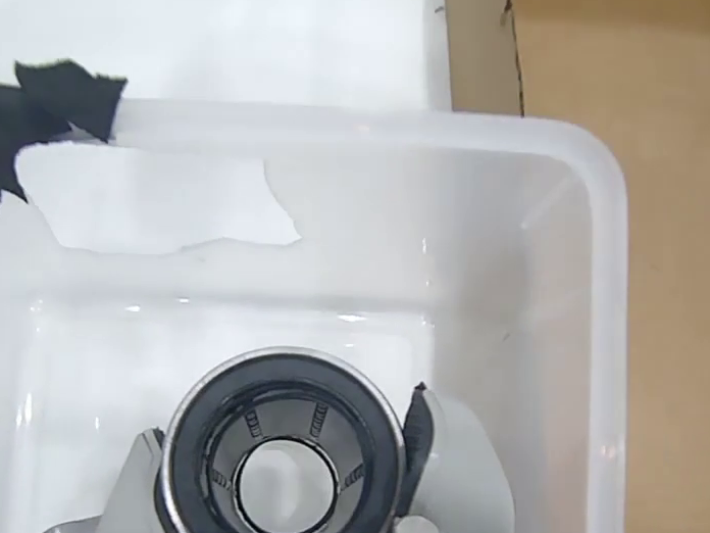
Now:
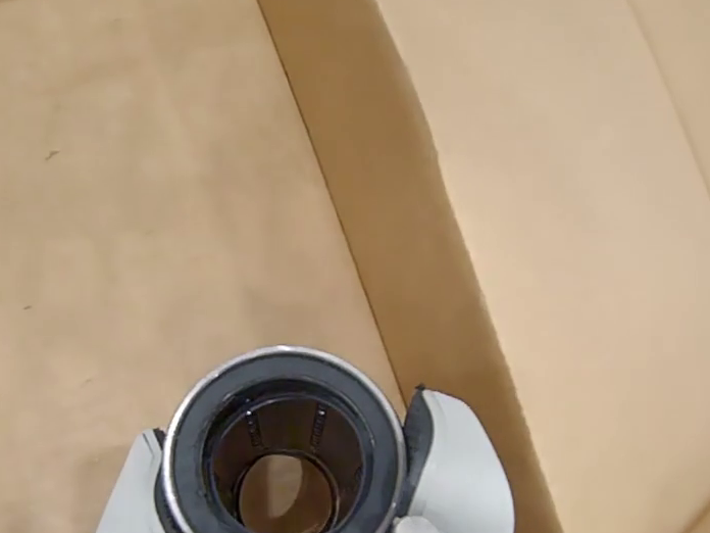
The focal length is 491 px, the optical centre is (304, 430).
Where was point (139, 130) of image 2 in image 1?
out of view
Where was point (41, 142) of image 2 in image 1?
[688, 148]
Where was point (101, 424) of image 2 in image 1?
[685, 379]
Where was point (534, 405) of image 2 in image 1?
out of view
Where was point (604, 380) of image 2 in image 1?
out of view
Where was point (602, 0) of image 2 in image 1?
out of view
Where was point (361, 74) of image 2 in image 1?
out of view
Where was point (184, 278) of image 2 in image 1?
out of view
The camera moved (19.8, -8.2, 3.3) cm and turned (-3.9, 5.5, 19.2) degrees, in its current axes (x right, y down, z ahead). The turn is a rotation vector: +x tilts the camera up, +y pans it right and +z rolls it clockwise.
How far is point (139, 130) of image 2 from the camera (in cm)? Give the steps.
Match in image 1: out of view, so can't triangulate
Depth ≈ 17.9 cm
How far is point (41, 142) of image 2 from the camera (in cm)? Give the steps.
Match in image 1: (688, 148)
Lens distortion: too large to triangulate
Depth ≈ 17.6 cm
